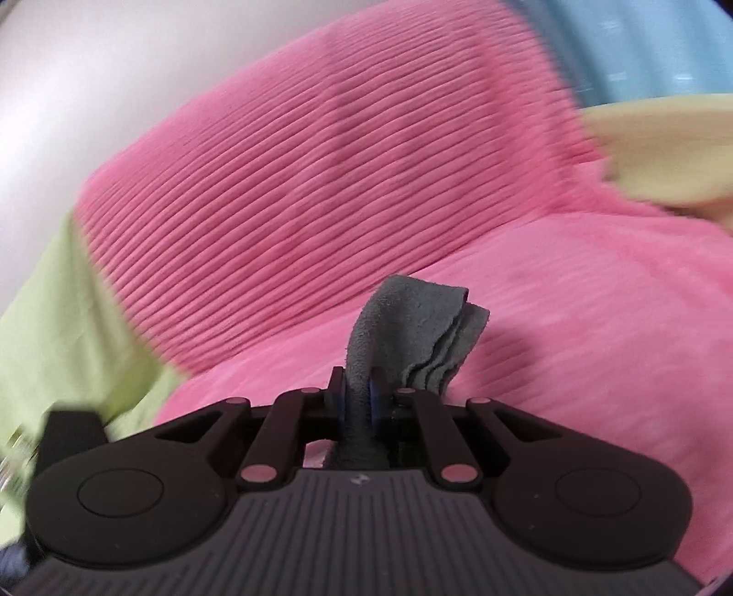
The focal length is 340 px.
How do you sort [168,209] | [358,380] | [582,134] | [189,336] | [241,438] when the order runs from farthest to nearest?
[189,336]
[168,209]
[582,134]
[358,380]
[241,438]

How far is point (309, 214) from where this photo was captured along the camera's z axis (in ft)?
1.398

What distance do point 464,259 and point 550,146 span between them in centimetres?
19.6

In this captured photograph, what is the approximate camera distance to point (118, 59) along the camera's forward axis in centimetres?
46.2

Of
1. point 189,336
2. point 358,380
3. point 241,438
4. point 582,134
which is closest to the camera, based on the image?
point 241,438

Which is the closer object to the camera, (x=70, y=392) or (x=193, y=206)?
(x=193, y=206)

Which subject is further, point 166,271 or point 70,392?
point 70,392

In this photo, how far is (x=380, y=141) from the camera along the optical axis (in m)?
0.408

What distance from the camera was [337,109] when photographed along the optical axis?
395 mm

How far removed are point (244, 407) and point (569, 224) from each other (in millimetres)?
423

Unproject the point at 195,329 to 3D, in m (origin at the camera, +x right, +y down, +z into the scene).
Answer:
(-0.247, 0.058, 0.482)

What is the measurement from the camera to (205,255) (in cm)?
43.9

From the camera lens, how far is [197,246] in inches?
17.05

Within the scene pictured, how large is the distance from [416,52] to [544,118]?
7.57 inches

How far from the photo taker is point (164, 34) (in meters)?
0.459

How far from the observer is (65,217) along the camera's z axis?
17.41 inches

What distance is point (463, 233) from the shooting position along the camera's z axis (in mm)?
448

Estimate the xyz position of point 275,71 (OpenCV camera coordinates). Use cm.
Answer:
(-11.4, -30.4, 39.7)

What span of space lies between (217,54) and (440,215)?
19.85 inches

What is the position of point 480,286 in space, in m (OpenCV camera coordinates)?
(0.132, -0.006, 0.355)

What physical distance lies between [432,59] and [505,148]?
15.8 centimetres

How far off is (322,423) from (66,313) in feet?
2.266

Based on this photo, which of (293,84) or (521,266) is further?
(293,84)
